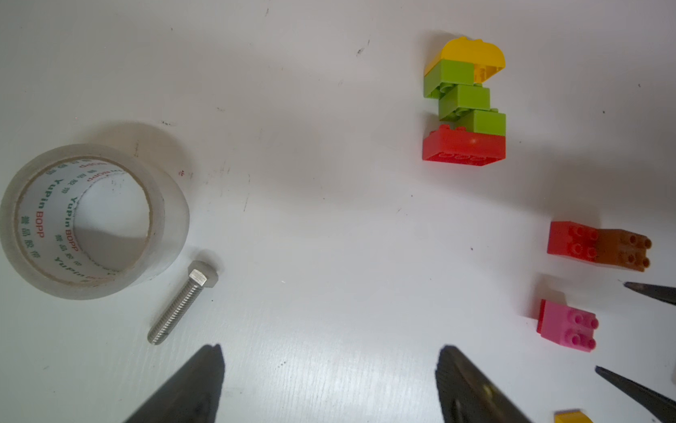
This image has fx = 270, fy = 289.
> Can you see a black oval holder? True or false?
false
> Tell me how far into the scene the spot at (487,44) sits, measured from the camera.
roughly 9.8 inches
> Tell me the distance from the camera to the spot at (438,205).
roughly 10.4 inches
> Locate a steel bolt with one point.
(183,302)
